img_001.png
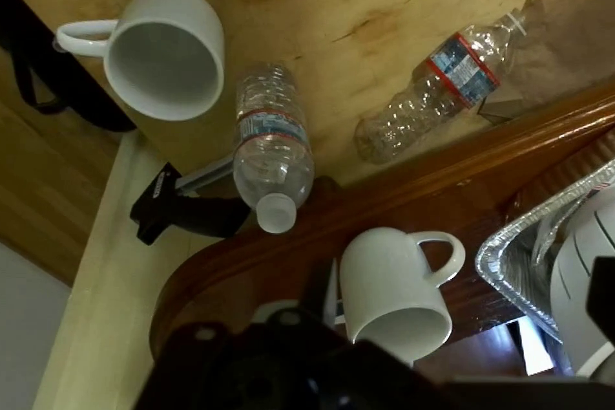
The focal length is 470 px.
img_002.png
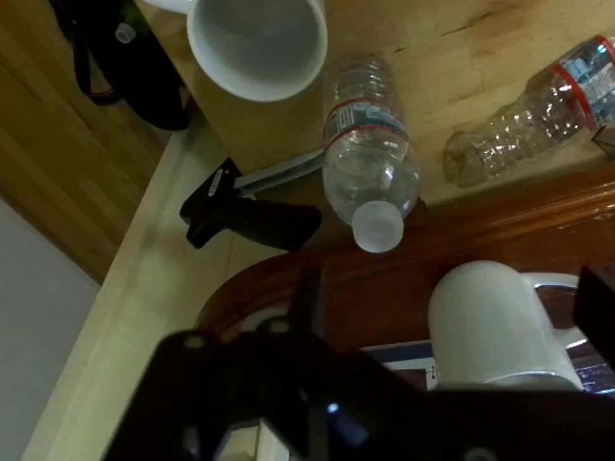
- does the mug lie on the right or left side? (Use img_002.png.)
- right
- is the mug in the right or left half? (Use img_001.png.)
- left
